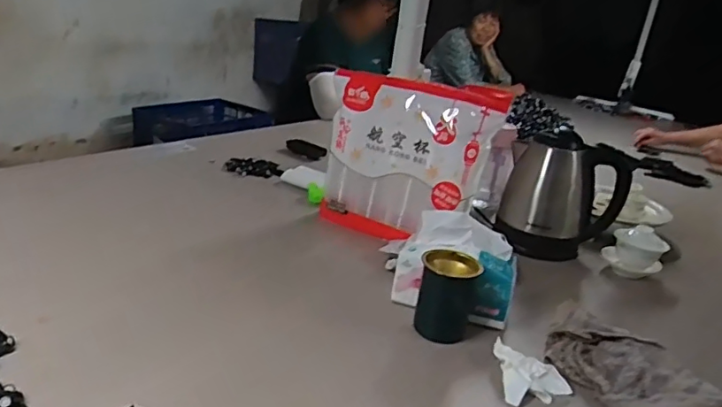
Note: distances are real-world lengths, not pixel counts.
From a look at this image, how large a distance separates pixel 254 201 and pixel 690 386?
825 millimetres

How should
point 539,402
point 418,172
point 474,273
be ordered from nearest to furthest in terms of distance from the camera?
point 539,402 → point 474,273 → point 418,172

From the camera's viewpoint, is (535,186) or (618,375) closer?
(618,375)

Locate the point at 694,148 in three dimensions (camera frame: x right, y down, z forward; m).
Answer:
(1.085, -0.180, 1.876)

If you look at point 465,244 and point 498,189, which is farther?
point 498,189

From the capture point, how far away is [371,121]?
1.001 meters

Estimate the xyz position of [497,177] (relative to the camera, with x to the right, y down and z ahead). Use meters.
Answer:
(0.302, -0.058, 1.272)

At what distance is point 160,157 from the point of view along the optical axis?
131.7 centimetres

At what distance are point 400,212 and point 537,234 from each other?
0.831ft

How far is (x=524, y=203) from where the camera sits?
1.064 m

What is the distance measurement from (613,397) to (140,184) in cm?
99.5

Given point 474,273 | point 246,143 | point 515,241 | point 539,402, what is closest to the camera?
point 539,402

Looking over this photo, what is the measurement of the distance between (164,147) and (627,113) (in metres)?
2.105

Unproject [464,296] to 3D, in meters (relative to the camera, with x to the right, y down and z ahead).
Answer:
(0.136, 0.123, 0.761)

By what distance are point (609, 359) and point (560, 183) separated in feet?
1.340

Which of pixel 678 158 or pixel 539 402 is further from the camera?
pixel 678 158

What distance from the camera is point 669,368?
0.671 m

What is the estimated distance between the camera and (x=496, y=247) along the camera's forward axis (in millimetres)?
788

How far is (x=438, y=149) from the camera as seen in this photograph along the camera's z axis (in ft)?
3.089

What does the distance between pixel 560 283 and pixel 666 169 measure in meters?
0.936

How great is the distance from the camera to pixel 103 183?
1.219 metres

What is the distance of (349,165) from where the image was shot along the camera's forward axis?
1035 millimetres

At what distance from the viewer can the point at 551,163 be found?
1.011 m
